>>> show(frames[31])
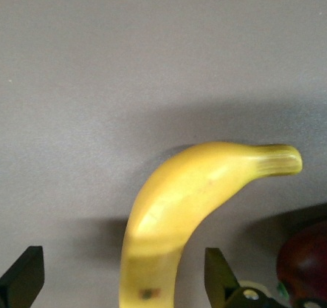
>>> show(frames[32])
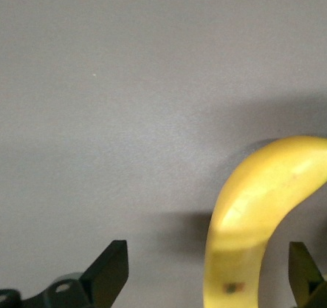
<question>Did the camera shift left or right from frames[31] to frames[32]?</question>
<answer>left</answer>
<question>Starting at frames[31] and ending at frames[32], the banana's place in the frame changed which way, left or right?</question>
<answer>right</answer>
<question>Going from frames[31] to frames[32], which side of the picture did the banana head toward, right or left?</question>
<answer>right</answer>
